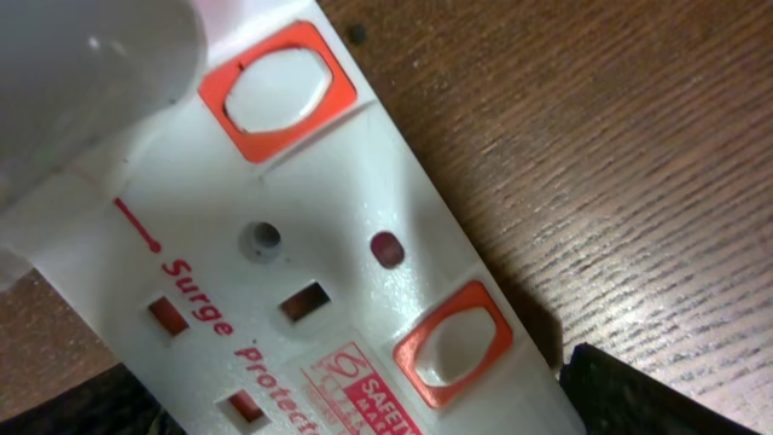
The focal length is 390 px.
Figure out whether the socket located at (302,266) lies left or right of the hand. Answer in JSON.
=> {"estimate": "left"}
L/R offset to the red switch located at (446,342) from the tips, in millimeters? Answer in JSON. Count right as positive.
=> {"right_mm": 12}
